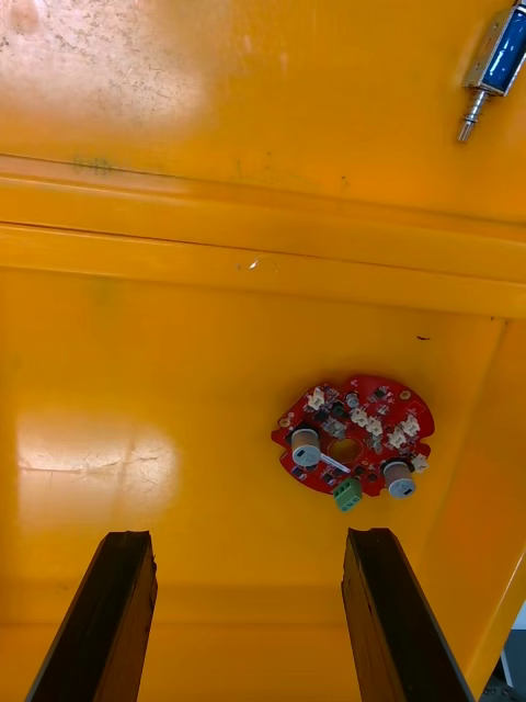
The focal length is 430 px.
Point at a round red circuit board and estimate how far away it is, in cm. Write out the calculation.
Pixel: (380, 420)
Edges: (278, 429), (421, 439)
Size in the image = √((421 − 278)² + (439 − 429)²) = 143 px
Physical size ≈ 8.6 cm
Depth = focal length × physical size ÷ size in the image = 430 × 8.6 ÷ 143 = 25.9 cm
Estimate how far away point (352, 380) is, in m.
0.23
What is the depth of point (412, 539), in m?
0.30
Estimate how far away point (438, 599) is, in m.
0.29
